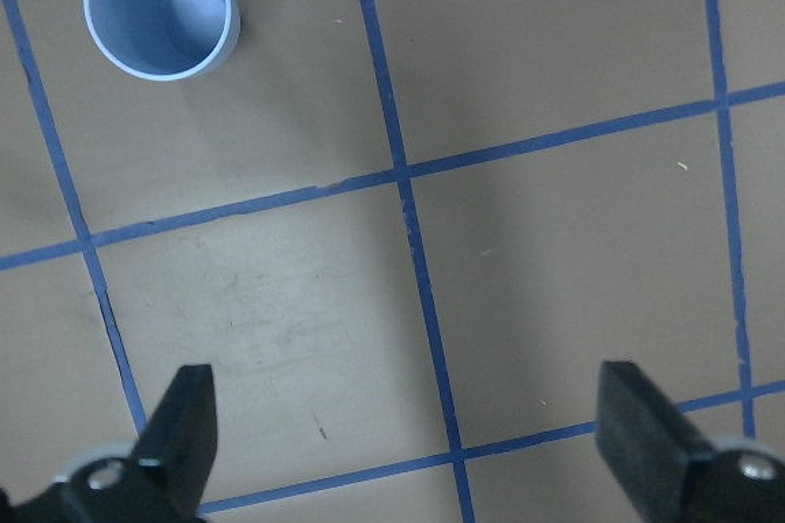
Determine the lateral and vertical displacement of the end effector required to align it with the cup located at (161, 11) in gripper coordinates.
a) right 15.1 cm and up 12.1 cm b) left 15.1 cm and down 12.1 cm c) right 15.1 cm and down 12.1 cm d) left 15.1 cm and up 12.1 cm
d)
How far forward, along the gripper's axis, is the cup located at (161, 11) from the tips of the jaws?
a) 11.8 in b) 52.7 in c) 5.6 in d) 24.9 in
a)
